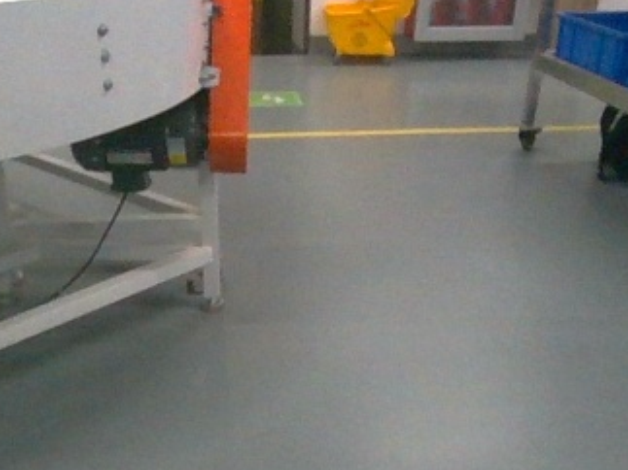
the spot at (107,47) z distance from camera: 135 cm
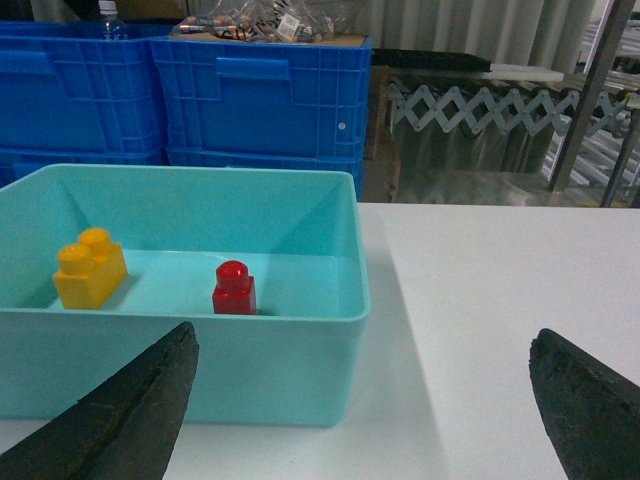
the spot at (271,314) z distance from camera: 36 cm
